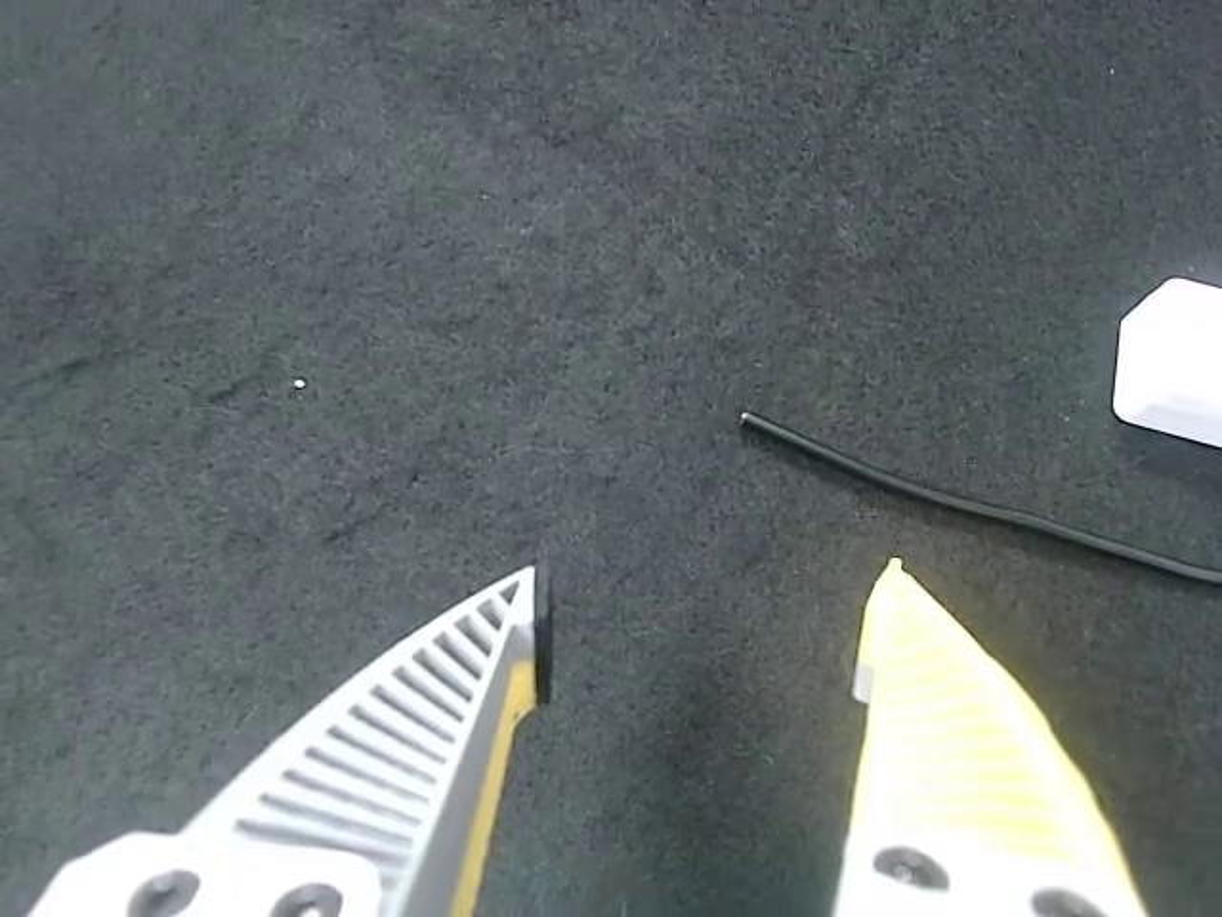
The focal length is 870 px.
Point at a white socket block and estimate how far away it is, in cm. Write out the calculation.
Position in the image: (1169, 362)
Edges: (1167, 281), (1167, 432)
Apparent span = 432 - 281 = 151 px
Actual span ≈ 3.3 cm
Depth = focal length × actual span / apparent span = 870 × 3.3 / 151 = 19.0 cm
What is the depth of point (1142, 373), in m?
0.193
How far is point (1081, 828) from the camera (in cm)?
7.8
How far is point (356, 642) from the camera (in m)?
0.171
